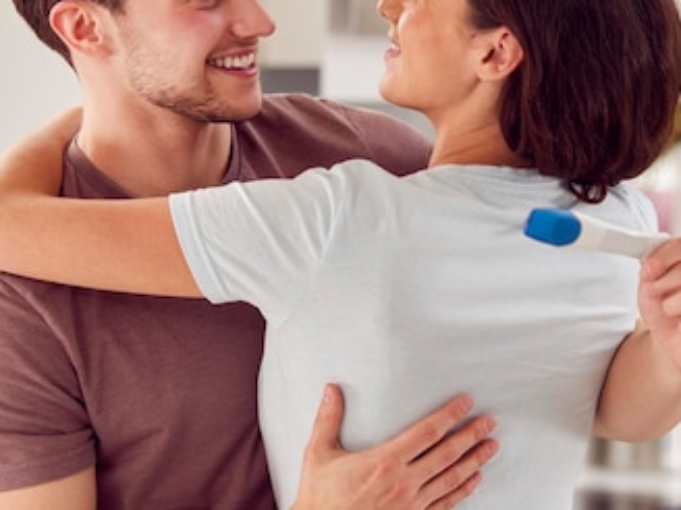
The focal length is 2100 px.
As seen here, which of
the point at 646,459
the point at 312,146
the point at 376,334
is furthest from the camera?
the point at 646,459

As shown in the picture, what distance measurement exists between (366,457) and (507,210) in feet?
0.72

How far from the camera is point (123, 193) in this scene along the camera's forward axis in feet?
6.17

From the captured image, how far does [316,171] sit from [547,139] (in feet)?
0.59

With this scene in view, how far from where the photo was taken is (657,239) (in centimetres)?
156

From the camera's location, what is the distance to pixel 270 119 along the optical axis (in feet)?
6.68

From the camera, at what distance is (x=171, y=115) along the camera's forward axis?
1880 millimetres

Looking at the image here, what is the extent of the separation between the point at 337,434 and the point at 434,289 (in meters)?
0.14

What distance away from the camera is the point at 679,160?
177 inches

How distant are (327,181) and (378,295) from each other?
0.10m

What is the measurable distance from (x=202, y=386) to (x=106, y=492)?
123 mm

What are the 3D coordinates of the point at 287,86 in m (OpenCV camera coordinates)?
(-0.07, -0.24, 2.93)

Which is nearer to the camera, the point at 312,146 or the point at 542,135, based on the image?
the point at 542,135

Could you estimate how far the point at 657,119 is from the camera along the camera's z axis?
1.65 metres

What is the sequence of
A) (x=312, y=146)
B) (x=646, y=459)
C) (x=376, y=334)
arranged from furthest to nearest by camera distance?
1. (x=646, y=459)
2. (x=312, y=146)
3. (x=376, y=334)

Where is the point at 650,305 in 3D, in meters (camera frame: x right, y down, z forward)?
(0.23, 0.04, 1.58)

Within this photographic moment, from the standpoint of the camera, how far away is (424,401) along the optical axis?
1615 mm

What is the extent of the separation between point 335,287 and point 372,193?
0.08 meters

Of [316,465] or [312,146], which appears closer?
[316,465]

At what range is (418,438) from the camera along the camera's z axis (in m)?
1.60

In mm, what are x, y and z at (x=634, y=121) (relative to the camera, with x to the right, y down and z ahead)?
(229, -104, 1628)

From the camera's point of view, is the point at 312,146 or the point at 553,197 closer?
the point at 553,197

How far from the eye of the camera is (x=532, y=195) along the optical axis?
164cm
